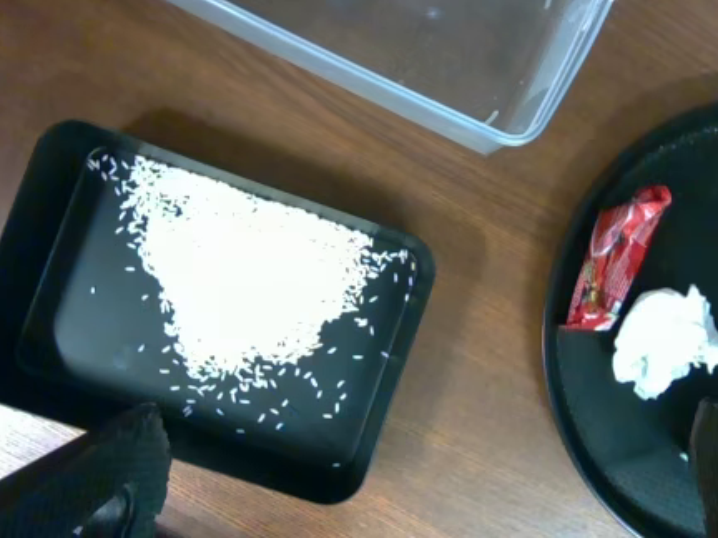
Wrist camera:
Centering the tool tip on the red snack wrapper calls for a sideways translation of 0.131 m to the right.
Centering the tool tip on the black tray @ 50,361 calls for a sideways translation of 0.266 m to the left.
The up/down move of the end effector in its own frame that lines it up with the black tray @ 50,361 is 0.167 m down.
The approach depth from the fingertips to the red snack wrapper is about 0.266 m.
